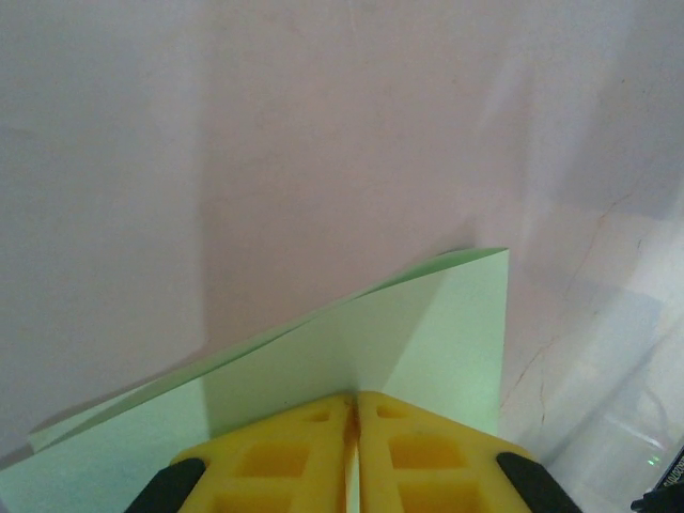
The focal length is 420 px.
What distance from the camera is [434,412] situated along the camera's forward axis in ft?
0.36

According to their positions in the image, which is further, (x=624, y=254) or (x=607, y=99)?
(x=624, y=254)

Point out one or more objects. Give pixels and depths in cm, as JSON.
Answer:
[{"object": "paper", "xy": [428, 322], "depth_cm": 9.9}]

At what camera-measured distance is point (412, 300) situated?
0.09 m

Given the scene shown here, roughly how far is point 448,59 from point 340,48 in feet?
0.08

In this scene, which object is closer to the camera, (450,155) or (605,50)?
(450,155)

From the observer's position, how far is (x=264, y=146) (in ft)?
0.21

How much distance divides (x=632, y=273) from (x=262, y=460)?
0.17 meters

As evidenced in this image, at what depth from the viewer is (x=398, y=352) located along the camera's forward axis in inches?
3.77

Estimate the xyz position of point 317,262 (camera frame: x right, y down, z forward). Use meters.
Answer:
(-0.004, 0.001, 0.076)

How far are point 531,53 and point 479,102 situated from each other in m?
0.02

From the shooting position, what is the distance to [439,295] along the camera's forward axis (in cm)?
9.9

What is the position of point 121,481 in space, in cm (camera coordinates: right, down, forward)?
(-3.5, 3.5, 6.5)

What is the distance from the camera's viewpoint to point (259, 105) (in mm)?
62

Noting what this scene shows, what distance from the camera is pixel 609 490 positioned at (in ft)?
0.84

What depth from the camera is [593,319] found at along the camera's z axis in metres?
0.16

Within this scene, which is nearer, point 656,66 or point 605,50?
point 605,50

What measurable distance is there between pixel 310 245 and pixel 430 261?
0.03 metres
